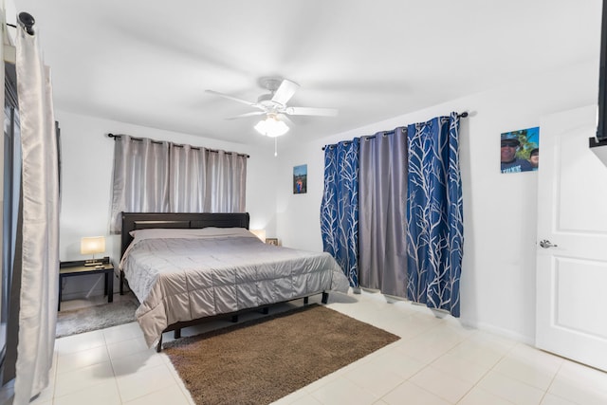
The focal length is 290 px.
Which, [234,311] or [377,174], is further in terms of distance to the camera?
[377,174]

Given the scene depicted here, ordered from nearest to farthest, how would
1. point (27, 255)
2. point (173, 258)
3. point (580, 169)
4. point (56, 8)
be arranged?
1. point (27, 255)
2. point (56, 8)
3. point (580, 169)
4. point (173, 258)

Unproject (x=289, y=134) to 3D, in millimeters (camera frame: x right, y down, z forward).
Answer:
(-214, -1061, 4480)

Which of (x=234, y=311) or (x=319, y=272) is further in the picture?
(x=319, y=272)

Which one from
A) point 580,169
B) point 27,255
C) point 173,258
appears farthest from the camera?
point 173,258

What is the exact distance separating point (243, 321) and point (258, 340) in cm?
51

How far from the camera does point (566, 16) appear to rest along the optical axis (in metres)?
1.78

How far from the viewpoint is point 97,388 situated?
1.88 meters

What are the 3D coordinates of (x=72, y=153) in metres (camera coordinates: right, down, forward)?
(-2.99, -0.64, 3.73)

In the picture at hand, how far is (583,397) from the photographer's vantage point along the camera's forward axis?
1.86 m

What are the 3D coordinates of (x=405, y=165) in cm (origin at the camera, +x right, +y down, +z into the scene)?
(123, -45, 349)

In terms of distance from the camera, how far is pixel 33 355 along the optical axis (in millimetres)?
1337

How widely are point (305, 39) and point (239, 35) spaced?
46cm

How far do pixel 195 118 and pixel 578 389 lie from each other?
14.5 ft

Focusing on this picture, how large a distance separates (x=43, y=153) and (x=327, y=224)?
3.51 m

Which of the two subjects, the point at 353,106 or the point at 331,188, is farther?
the point at 331,188

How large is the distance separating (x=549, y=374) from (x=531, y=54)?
2.40 metres

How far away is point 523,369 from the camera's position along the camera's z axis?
2188mm

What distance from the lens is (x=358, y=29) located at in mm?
1914

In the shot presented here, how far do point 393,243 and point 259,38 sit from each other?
2.70 meters

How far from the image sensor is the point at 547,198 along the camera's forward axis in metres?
2.43

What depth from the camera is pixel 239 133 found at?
14.7ft

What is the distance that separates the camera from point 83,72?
2.55 metres
